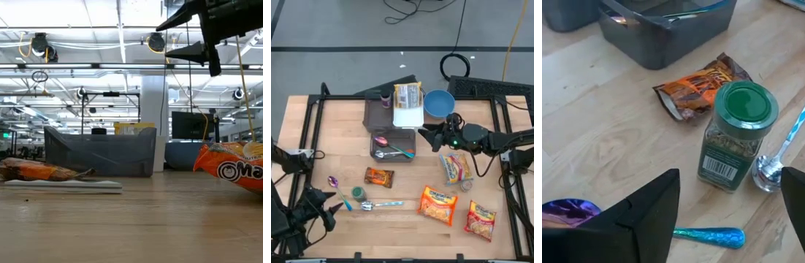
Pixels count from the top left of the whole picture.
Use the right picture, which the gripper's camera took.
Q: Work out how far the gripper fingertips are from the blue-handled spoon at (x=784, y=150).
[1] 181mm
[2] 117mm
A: 1
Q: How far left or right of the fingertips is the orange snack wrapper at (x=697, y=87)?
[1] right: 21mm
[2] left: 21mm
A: 2
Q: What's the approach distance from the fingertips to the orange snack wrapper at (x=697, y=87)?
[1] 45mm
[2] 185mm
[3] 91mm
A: 2
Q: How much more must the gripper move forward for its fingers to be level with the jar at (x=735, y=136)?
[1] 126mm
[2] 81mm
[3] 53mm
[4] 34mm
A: 3
